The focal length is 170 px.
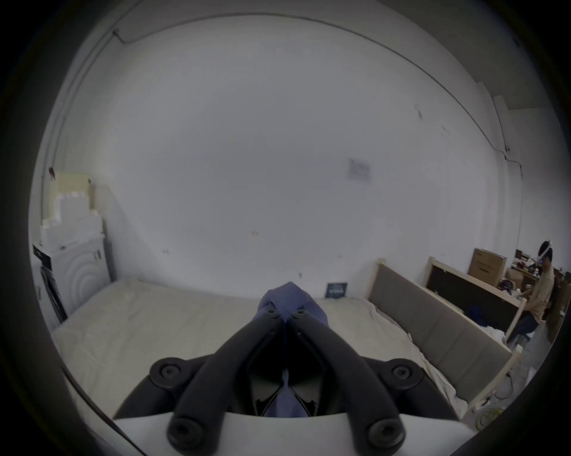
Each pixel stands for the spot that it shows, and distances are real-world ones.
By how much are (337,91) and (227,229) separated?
1.264 m

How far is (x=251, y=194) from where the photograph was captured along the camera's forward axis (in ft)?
3.370

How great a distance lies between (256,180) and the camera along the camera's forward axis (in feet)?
3.322

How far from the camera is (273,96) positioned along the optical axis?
0.906m

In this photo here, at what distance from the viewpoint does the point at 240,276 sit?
3.672 feet

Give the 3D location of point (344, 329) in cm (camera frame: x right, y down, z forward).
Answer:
(33.0, 57.5, 80.7)

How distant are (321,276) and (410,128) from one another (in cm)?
149.6

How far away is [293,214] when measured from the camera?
108.4 cm

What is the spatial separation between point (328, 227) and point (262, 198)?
1.585ft

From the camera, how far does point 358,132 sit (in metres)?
1.013

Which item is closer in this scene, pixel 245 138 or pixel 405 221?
pixel 245 138

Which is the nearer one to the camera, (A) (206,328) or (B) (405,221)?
(A) (206,328)

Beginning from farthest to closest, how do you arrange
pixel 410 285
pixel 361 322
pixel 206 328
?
pixel 361 322 > pixel 410 285 > pixel 206 328

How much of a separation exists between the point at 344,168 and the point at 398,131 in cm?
65.8

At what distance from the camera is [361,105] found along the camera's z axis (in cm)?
96.9

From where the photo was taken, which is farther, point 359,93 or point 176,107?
point 359,93

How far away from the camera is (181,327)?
0.657m

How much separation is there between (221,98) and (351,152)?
0.979 m

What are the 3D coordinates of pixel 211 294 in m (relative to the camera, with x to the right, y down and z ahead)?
(-0.550, 0.485, 1.107)

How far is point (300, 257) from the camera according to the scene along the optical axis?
1.147 meters

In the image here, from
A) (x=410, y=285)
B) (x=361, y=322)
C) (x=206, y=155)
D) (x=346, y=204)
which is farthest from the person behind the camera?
(x=346, y=204)

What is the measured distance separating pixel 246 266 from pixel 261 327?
1.087 metres

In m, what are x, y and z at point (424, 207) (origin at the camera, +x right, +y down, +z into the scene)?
(1.277, -0.195, 1.206)
